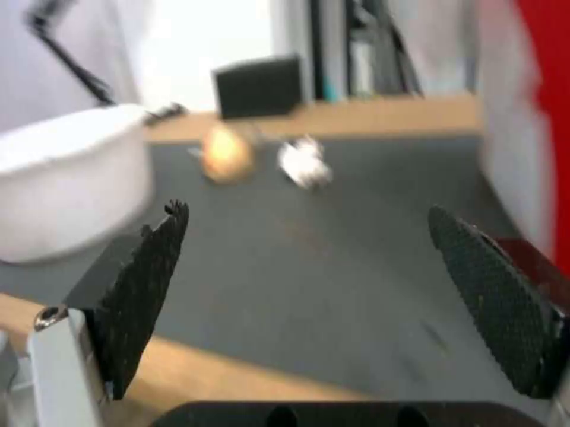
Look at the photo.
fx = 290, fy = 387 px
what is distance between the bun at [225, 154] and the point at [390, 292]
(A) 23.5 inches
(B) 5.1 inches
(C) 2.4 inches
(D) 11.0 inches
D
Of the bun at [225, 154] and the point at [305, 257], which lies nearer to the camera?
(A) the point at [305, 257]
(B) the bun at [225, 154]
A
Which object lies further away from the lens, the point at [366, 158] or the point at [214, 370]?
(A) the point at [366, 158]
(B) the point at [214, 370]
A
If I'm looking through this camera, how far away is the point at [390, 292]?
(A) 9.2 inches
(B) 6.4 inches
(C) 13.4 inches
A
